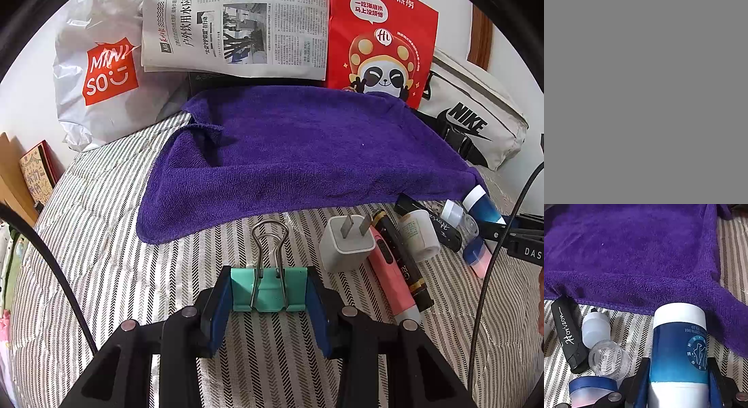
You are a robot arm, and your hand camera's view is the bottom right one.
Query: So how far away from us is the purple towel at (616, 250) in this picture? Tell me briefly.
Result: About 0.206 meters.
Query: Tell me the distance from the viewpoint to the blue-and-white bottle at (679, 367). Tell me briefly.
Result: Roughly 0.088 meters.
Query: Please tell me the depth of the spot at pixel (637, 304) as seen from the camera. Tell me briefly.
Result: About 0.141 meters from the camera.
